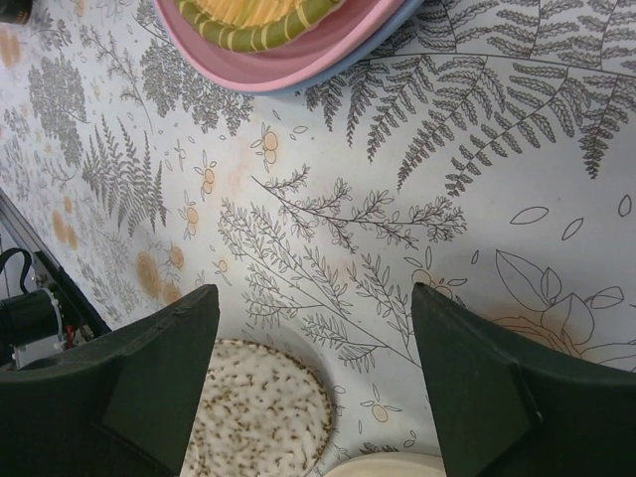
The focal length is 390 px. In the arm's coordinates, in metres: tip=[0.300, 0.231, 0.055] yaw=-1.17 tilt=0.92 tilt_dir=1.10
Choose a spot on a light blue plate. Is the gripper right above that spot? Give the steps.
Light blue plate: pixel (402, 14)
Where the gripper would land: (372, 269)
Gap right in the picture ≈ 0.030 m
Gap up in the picture ≈ 0.093 m
Picture right, in the arm's axes = (cos(yaw), sin(yaw)) = (cos(-1.17), sin(-1.17)) = (0.390, -0.921)
Picture up, in the arm's axes = (-sin(yaw), cos(yaw)) = (0.921, 0.390)
Move = gap right · picture right + gap up · picture up = 0.030 · (0.390, -0.921) + 0.093 · (0.921, 0.390) = (0.097, 0.009) m
Target = tip + move = (0.300, 0.231) + (0.097, 0.009) = (0.397, 0.240) m
Length of the move = √(0.097² + 0.009²) = 0.097 m
Lined up (within 0.02 m)? 0.097 ≥ 0.02, so no
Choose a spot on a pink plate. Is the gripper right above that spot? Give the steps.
Pink plate: pixel (288, 65)
Where the gripper would land: (372, 269)
Gap right in the picture ≈ -0.019 m
Gap up in the picture ≈ 0.085 m
Picture right, in the arm's axes = (cos(yaw), sin(yaw)) = (cos(-1.17), sin(-1.17)) = (0.390, -0.921)
Picture up, in the arm's axes = (-sin(yaw), cos(yaw)) = (0.921, 0.390)
Move = gap right · picture right + gap up · picture up = -0.019 · (0.390, -0.921) + 0.085 · (0.921, 0.390) = (0.071, 0.051) m
Target = tip + move = (0.300, 0.231) + (0.071, 0.051) = (0.371, 0.282) m
Length of the move = √(0.071² + 0.051²) = 0.087 m
Lined up (within 0.02 m)? 0.087 ≥ 0.02, so no
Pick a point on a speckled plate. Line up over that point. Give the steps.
Speckled plate: pixel (263, 414)
Where the gripper would land: (372, 269)
Gap right in the picture ≈ -0.062 m
Gap up in the picture ≈ -0.098 m
Picture right, in the arm's axes = (cos(yaw), sin(yaw)) = (cos(-1.17), sin(-1.17)) = (0.390, -0.921)
Picture up, in the arm's axes = (-sin(yaw), cos(yaw)) = (0.921, 0.390)
Move = gap right · picture right + gap up · picture up = -0.062 · (0.390, -0.921) + (-0.098) · (0.921, 0.390) = (-0.114, 0.019) m
Target = tip + move = (0.300, 0.231) + (-0.114, 0.019) = (0.186, 0.250) m
Length of the move = √((-0.114)² + 0.019²) = 0.116 m
Lined up before the move (within 0.02 m)? 0.116 ≥ 0.02, so no
